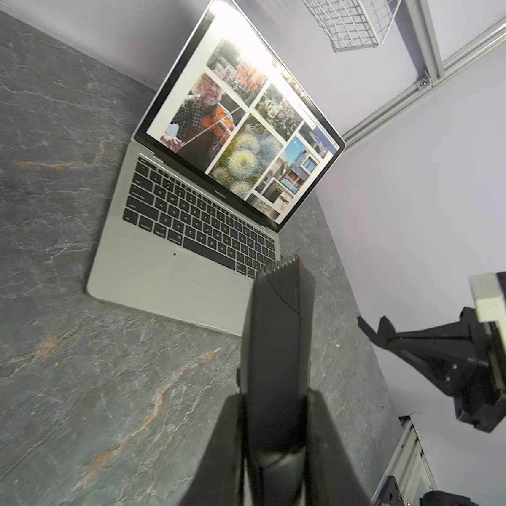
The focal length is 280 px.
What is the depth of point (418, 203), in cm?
74.5
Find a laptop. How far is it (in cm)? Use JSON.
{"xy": [233, 146], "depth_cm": 44.5}
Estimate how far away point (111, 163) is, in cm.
35.6
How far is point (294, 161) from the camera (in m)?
0.501
